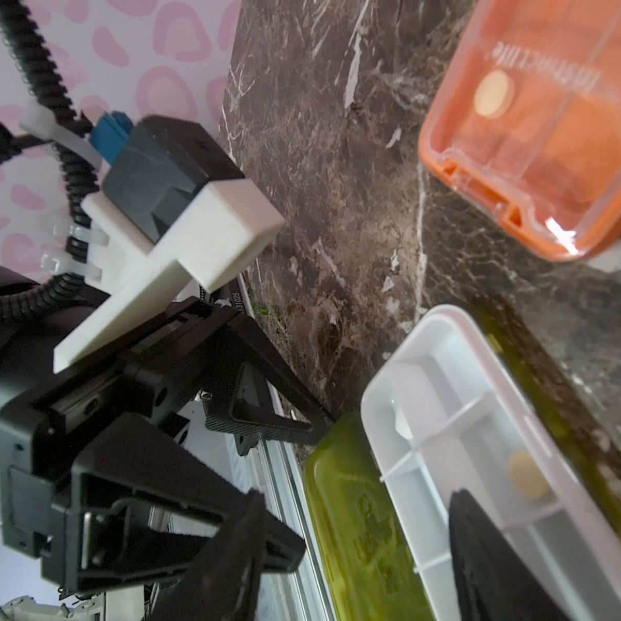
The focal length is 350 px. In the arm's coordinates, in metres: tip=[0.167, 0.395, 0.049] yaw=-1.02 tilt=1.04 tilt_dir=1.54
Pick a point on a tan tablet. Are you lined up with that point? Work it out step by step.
Tan tablet: at (528, 476)
Going straight down, the gripper lands at: (422, 485)
Gap right in the image ≈ 0.022 m
Gap up in the image ≈ 0.005 m
Image right, in the arm's axes = (cos(yaw), sin(yaw)) = (cos(-1.02), sin(-1.02)) = (0.523, -0.852)
Image up, in the arm's axes = (-sin(yaw), cos(yaw)) = (0.852, 0.523)
Move = gap right * image right + gap up * image up = 0.022 * (0.523, -0.852) + 0.005 * (0.852, 0.523) = (0.016, -0.016) m
New position = tip + move = (0.167, 0.395) + (0.016, -0.016) = (0.183, 0.379) m
Distance to move = sqrt(0.016^2 + (-0.016)^2) = 0.023 m
Lined up (within 0.02 m)? 0.023 >= 0.02, so no
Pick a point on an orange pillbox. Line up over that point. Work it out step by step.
Orange pillbox: at (614, 117)
Going straight down, the gripper lands at: (422, 485)
Gap right in the image ≈ 0.049 m
Gap up in the image ≈ 0.091 m
Image right, in the arm's axes = (cos(yaw), sin(yaw)) = (cos(-1.02), sin(-1.02)) = (0.523, -0.852)
Image up, in the arm's axes = (-sin(yaw), cos(yaw)) = (0.852, 0.523)
Move = gap right * image right + gap up * image up = 0.049 * (0.523, -0.852) + 0.091 * (0.852, 0.523) = (0.103, 0.006) m
New position = tip + move = (0.167, 0.395) + (0.103, 0.006) = (0.270, 0.401) m
Distance to move = sqrt(0.103^2 + 0.006^2) = 0.103 m
Lined up already (within 0.02 m)? 0.103 >= 0.02, so no
